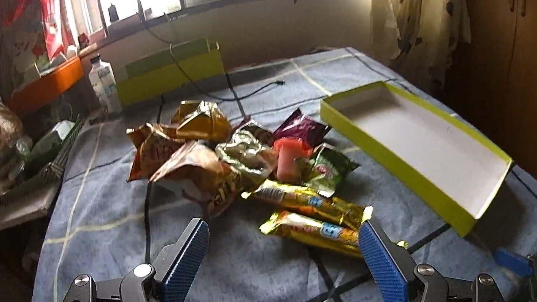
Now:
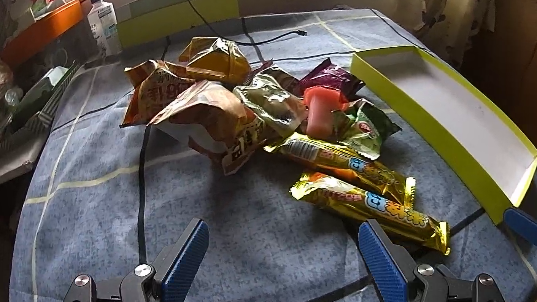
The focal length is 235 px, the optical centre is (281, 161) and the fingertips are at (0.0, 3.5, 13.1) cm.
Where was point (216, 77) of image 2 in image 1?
[202, 136]
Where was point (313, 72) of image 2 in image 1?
[285, 123]
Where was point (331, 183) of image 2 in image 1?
[294, 219]
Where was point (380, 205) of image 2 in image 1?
[333, 233]
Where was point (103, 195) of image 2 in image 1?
[116, 236]
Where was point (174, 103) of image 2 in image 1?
[168, 162]
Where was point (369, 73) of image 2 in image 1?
[335, 117]
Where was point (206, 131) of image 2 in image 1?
[194, 184]
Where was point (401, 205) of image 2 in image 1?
[354, 232]
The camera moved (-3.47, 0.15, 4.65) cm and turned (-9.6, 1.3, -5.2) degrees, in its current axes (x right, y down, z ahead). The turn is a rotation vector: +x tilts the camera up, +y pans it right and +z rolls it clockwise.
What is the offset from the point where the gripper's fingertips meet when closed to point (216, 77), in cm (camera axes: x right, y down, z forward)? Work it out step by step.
In image 1: (202, 136)
Lens distortion: small
Corrected for the turn = (202, 136) rotated by (9.6, -1.3, 5.2) degrees = (198, 87)
Shift in x = 198 - 216 = -18 px
Pixels from centre = 198 - 281 = -83 px
Depth = (focal length * move right - pixels from centre * move ahead) / shift = (235 * (-3.47) - (-83) * 4.65) / (-18) = (-815.45 - (-385.95)) / (-18) = -429.5 / (-18) = 23.9 cm
Right of the camera ~ -7.1 cm
Down from the camera ~ -9.2 cm
From the fingertips = (right, down, depth) - fingertips = (-7.1, -9.2, 23.9) - (0.0, 3.5, 13.1) = (-7.1, -12.7, 10.8) cm
Between the fingers? no
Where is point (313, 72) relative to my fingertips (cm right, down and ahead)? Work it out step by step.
In image 1: (285, 123)
Lens distortion: too large to triangulate
Estimated depth ~ 27.5 cm
Right of the camera ~ 4.0 cm
Down from the camera ~ -11.0 cm
From the fingertips = (right, down, depth) - fingertips = (4.0, -11.0, 27.5) - (0.0, 3.5, 13.1) = (4.0, -14.5, 14.4) cm
Between the fingers? no
